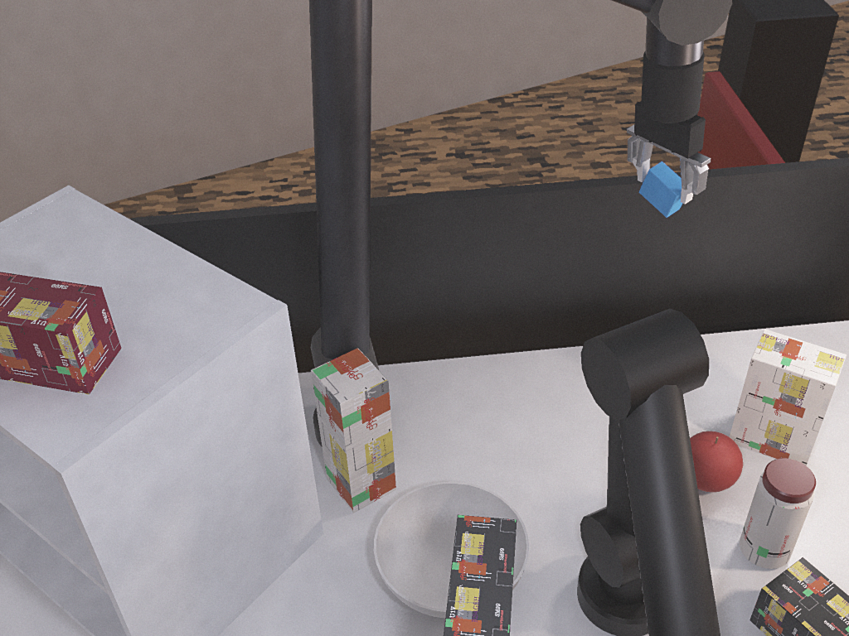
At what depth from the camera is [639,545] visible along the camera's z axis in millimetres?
879

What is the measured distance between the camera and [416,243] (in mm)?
1371

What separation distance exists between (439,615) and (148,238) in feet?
1.717

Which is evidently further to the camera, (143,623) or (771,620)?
(771,620)

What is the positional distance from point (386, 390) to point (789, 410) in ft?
1.689

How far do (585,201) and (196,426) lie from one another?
2.214 feet

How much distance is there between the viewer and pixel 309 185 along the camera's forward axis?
3381 mm

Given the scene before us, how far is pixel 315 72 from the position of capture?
96.8 centimetres

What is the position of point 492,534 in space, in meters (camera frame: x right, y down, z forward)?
(0.059, 0.191, 0.850)

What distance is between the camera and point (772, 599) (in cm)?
105.6

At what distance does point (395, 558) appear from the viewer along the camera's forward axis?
1162 mm

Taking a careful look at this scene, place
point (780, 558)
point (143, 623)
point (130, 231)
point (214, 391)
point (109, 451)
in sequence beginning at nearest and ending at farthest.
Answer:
point (109, 451) < point (214, 391) < point (143, 623) < point (130, 231) < point (780, 558)

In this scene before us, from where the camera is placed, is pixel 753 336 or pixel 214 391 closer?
pixel 214 391

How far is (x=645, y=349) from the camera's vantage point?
882 millimetres

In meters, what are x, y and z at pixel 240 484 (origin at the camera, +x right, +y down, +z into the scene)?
(-0.195, 0.177, 1.024)

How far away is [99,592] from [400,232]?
606 mm

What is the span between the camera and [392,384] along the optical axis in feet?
4.613

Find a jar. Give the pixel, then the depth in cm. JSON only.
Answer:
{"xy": [778, 513], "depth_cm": 108.6}
